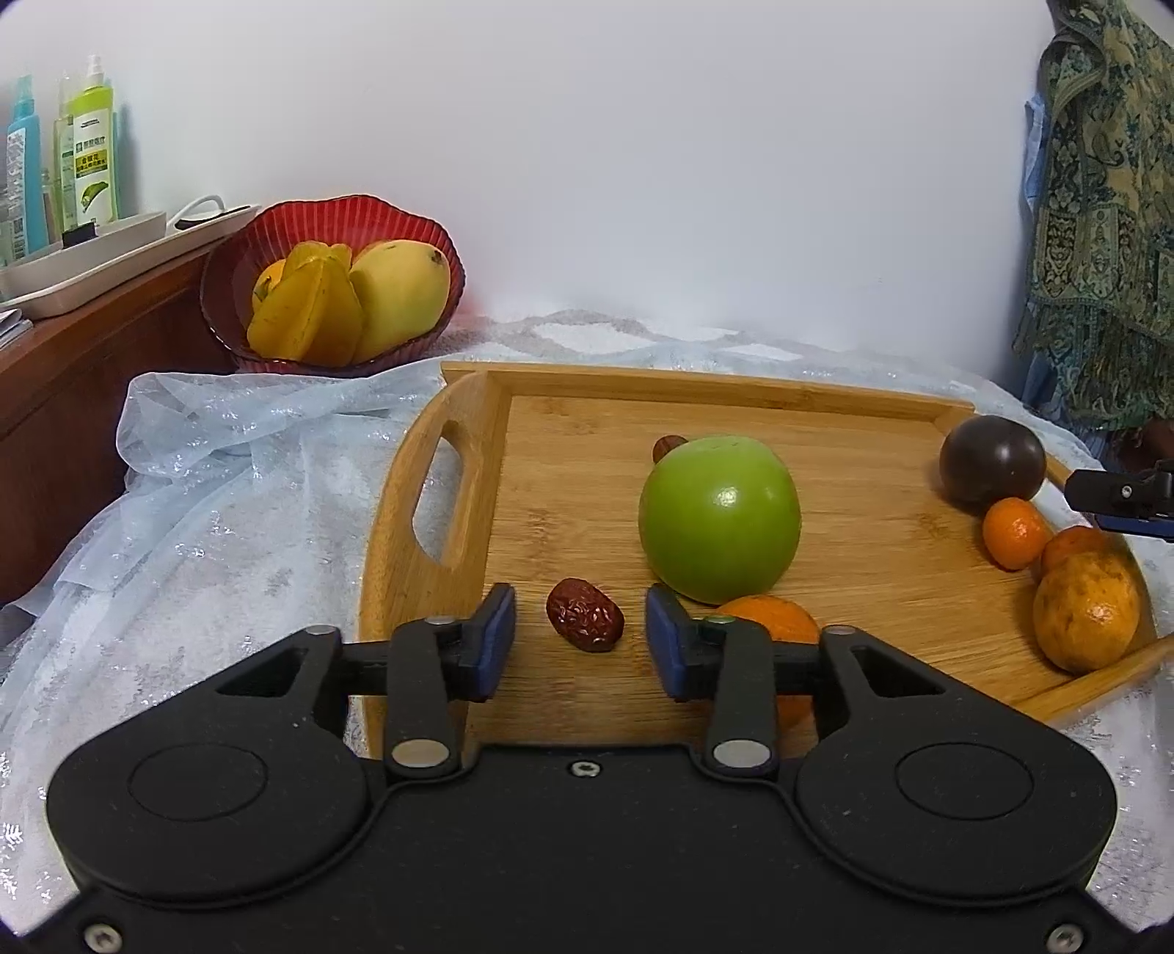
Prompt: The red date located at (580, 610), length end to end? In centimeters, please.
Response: 2.7 centimeters

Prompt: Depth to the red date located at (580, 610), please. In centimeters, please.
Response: 16.8 centimeters

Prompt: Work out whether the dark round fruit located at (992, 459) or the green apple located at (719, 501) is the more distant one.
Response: The dark round fruit

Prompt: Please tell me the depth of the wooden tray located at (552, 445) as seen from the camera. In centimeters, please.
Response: 28.1 centimeters

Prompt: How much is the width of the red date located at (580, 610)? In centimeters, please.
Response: 1.9 centimeters

